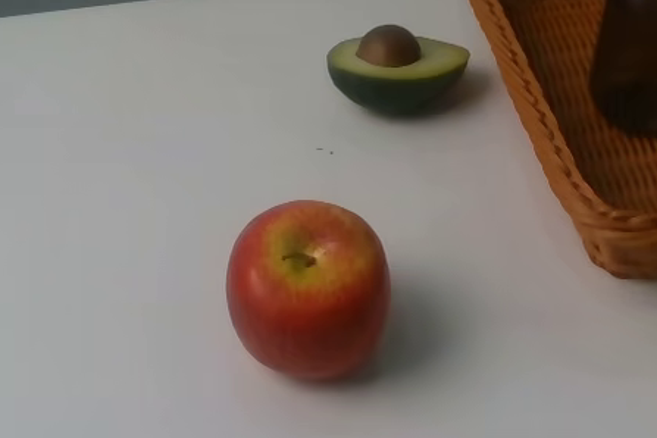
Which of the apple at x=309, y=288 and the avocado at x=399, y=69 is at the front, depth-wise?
the apple
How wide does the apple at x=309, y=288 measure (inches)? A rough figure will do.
roughly 3 in
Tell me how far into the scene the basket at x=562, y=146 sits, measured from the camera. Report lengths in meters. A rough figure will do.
roughly 0.44 m
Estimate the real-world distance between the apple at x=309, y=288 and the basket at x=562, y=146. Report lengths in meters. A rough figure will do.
roughly 0.15 m
